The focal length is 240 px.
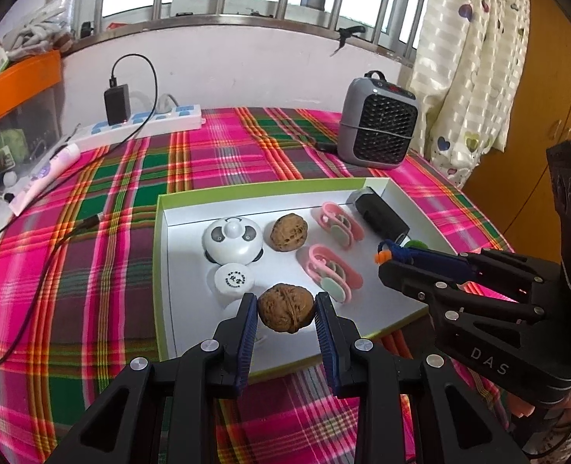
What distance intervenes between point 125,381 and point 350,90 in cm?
34.4

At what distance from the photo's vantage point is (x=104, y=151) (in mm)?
283

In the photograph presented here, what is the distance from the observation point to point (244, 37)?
39.0 cm

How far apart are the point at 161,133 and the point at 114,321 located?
12.42 inches

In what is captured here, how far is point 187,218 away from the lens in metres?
0.196

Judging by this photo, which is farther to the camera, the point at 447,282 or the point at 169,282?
the point at 169,282

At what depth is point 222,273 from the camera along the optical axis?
150 millimetres

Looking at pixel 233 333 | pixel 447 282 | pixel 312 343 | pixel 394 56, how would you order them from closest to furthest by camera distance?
pixel 233 333, pixel 447 282, pixel 312 343, pixel 394 56

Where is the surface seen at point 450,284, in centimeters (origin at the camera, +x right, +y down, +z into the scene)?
(9.2, 2.9, 10.7)

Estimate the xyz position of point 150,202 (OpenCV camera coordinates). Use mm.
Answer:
(-137, -31, 214)

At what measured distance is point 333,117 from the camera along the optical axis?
20.22 inches

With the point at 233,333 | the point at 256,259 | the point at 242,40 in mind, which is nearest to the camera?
the point at 233,333

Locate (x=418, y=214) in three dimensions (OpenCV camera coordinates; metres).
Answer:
(0.137, -0.018, 0.218)

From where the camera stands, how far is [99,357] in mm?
107

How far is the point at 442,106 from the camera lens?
1.847 ft

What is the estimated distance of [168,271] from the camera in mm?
164

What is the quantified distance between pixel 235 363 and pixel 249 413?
71 mm

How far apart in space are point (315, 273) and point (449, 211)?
26.8 centimetres

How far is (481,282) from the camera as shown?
0.123 meters

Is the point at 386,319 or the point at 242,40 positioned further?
the point at 242,40

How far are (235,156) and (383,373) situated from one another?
0.294 meters

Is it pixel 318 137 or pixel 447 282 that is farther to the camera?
pixel 318 137

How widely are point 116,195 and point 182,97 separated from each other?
1.138ft
